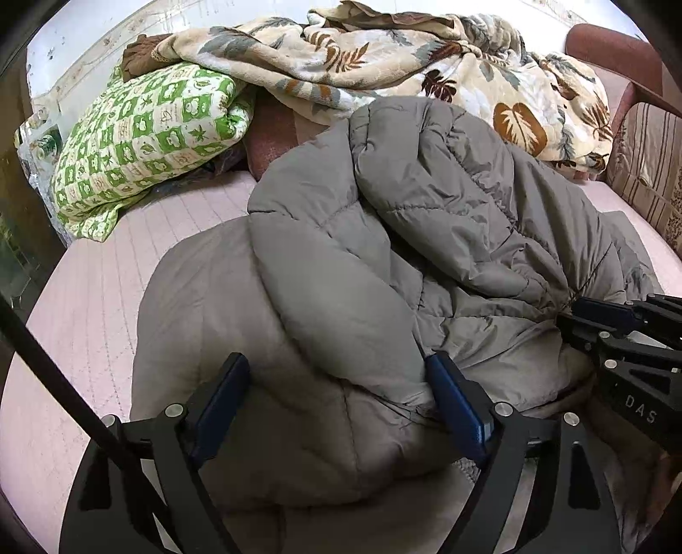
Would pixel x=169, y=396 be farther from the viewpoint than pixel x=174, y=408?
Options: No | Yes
Yes
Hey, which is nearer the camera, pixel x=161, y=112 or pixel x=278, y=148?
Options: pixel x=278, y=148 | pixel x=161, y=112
pixel x=161, y=112
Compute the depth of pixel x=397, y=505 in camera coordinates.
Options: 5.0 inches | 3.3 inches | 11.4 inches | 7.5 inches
3.3 inches
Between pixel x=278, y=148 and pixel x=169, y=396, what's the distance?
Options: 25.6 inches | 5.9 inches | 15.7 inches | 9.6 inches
15.7 inches
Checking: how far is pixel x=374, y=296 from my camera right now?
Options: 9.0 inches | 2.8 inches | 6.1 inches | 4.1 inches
4.1 inches
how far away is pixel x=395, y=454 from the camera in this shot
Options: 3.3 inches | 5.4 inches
3.3 inches
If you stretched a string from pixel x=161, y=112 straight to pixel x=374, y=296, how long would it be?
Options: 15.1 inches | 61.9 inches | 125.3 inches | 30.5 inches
15.1 inches
